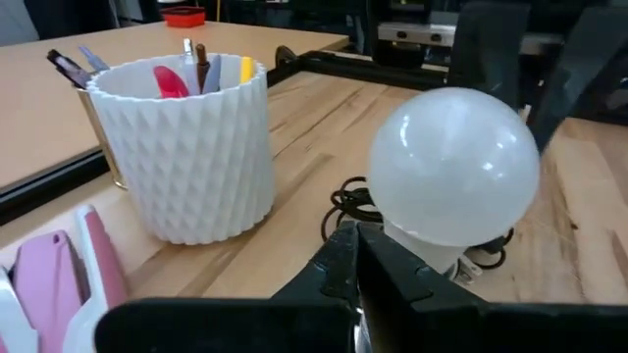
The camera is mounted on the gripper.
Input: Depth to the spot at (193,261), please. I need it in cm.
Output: 24.2 centimetres
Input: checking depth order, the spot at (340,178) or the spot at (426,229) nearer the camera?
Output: The spot at (426,229)
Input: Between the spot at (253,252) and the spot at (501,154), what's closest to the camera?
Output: The spot at (501,154)
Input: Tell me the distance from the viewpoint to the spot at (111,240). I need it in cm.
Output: 25.8 centimetres
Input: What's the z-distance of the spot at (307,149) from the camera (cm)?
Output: 38.6 centimetres
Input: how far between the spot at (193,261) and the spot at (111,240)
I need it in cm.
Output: 7.7 centimetres
